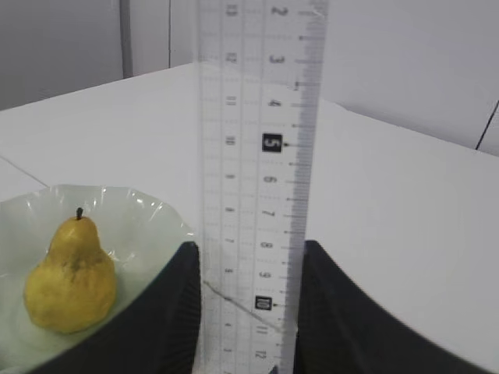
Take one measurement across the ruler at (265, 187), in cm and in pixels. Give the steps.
Real size: about 2.9 cm
Edges: (202, 187), (309, 187)
Apparent size = 309 - 202 = 107 px
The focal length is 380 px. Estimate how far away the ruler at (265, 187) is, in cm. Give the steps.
Distance = focal length * real size / apparent size = 380 * 2.9 / 107 = 10.3 cm
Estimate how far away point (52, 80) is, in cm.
104.4
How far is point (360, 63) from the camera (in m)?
0.821
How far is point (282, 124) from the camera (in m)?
0.094
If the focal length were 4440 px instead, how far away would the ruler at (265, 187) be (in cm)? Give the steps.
Distance = focal length * real size / apparent size = 4440 * 2.9 / 107 = 120.3 cm
